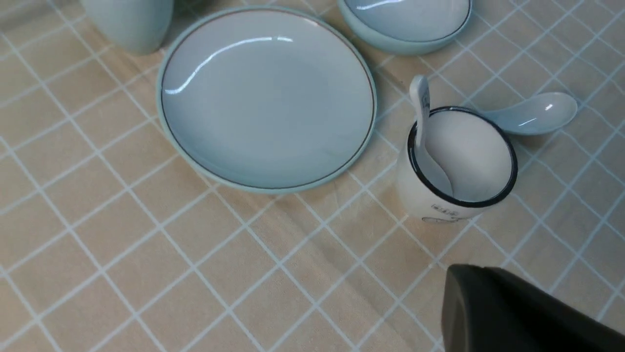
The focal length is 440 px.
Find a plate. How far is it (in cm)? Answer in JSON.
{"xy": [267, 104], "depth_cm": 37.6}
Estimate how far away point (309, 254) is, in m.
0.333
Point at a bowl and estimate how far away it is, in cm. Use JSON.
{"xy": [408, 27], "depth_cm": 44.6}
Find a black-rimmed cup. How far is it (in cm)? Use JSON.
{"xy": [467, 143], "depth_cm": 33.2}
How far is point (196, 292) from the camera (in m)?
0.310
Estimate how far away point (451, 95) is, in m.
0.419
